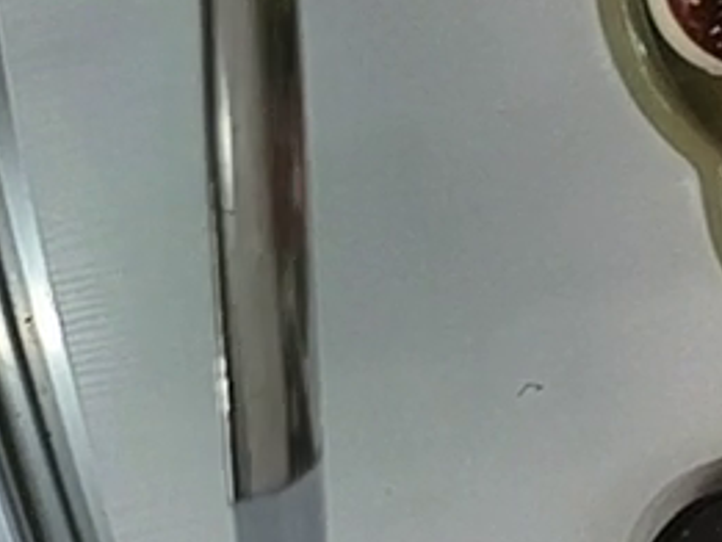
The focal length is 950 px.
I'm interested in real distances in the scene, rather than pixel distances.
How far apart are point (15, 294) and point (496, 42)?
0.189 metres

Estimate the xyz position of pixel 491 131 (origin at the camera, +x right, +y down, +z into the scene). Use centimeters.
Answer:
(4.7, -5.0, 33.5)

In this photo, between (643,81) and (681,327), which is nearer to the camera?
(643,81)

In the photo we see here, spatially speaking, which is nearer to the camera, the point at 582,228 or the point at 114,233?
the point at 114,233

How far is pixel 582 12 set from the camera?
33.9 cm

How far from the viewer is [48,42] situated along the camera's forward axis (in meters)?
0.297

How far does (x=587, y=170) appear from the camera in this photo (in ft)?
1.134

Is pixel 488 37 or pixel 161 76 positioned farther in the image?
pixel 488 37

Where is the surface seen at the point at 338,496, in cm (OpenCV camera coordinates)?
(-0.8, 8.1, 33.5)

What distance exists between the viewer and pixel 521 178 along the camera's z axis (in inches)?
13.37

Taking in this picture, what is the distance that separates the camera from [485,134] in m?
0.335

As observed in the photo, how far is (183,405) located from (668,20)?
22.0 cm

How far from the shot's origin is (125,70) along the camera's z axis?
0.304 metres

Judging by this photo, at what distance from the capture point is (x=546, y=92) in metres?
0.339

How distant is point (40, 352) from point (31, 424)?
2.5cm

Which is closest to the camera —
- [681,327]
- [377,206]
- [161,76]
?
[161,76]

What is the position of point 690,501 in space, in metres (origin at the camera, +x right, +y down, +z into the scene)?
(0.128, 0.090, 0.348)

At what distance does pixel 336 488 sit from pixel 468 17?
0.174 meters

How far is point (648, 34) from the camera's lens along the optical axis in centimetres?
33.0

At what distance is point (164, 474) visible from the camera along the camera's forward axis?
320 millimetres

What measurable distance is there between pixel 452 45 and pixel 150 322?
0.466 feet

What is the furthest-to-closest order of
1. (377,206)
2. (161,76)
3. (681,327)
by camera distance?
(681,327) → (377,206) → (161,76)

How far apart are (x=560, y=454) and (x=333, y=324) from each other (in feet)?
0.339
